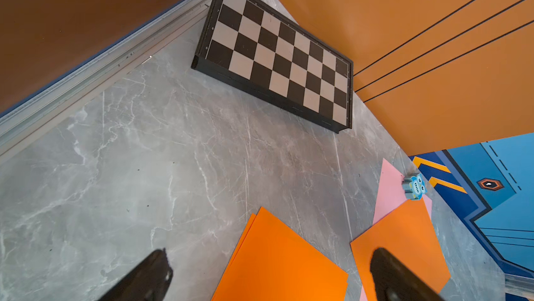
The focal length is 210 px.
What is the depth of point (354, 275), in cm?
39.8
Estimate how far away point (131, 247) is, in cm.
25.2
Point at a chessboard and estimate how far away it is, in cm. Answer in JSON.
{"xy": [255, 50], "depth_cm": 35.6}
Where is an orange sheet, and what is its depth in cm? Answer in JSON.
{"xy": [281, 290], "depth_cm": 32.4}
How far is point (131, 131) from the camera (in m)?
0.278
